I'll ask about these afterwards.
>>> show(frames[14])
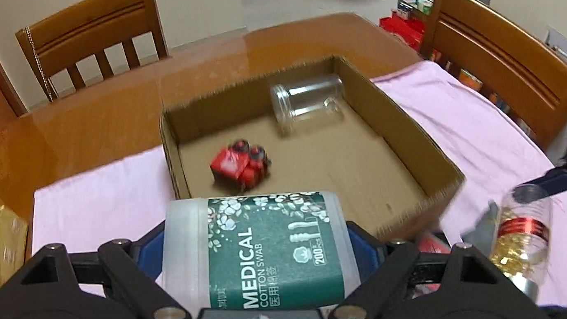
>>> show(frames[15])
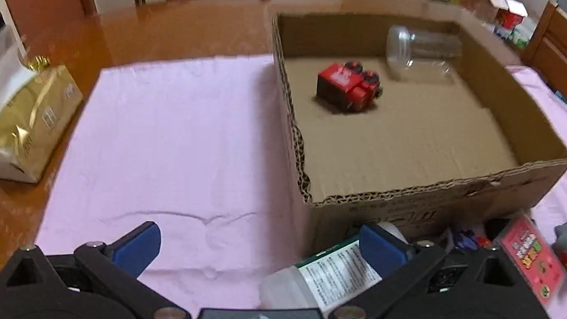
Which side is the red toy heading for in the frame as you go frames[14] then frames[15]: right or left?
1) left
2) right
2)
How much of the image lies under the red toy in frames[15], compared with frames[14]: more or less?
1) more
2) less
1)
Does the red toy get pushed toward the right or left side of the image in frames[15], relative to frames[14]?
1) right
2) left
1)
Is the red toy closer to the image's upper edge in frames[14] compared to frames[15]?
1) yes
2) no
2)
